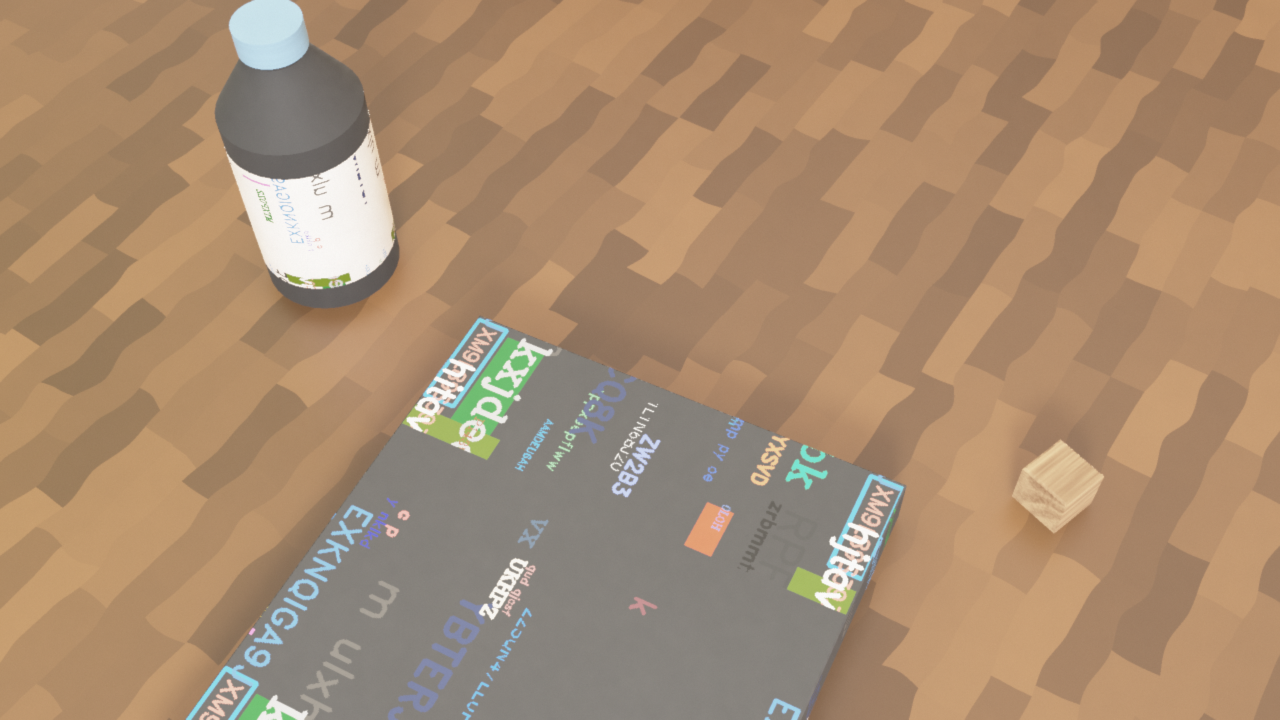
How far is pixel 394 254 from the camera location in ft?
2.212

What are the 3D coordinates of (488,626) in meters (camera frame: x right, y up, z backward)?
(-0.059, -0.103, -0.534)

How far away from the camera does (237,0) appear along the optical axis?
807 mm

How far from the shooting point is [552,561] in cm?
55.0

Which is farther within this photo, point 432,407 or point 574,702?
point 432,407

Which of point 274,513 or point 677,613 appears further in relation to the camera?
point 274,513

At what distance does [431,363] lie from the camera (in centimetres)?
64.5

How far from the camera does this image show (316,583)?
1.791ft

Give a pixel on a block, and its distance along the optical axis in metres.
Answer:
(1057,486), 0.572 metres

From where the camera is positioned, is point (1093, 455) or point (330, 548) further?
point (1093, 455)

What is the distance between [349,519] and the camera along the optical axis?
56.3cm

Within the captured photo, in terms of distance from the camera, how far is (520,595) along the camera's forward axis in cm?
54.2

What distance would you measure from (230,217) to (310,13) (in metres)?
0.162

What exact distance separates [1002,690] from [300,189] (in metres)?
0.361

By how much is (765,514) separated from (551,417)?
0.102 metres

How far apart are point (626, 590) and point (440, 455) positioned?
0.334 feet

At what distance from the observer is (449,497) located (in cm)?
56.9

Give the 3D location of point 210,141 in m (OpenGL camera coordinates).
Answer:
(-0.230, 0.117, -0.736)
